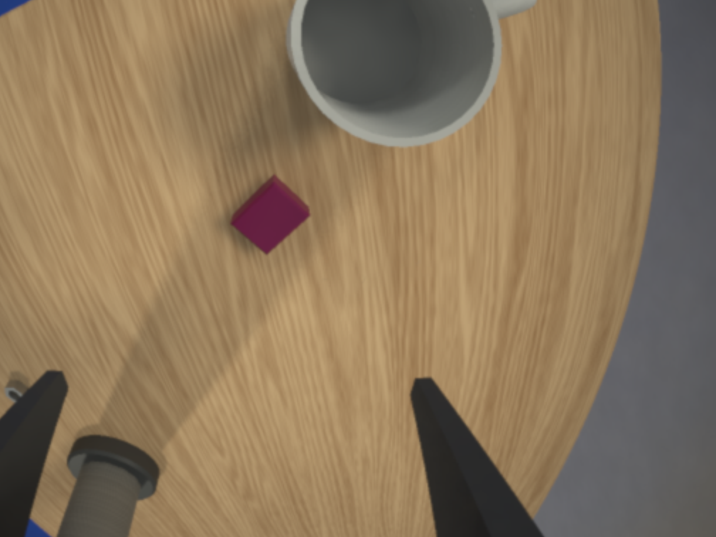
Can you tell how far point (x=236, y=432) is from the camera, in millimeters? 316mm
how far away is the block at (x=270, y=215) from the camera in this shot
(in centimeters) 21.1cm
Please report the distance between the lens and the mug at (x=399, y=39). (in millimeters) 188mm
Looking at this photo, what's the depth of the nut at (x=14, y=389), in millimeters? 252mm
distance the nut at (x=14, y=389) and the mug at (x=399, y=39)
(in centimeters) 37.2cm
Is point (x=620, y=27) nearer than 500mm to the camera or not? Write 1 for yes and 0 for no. 1
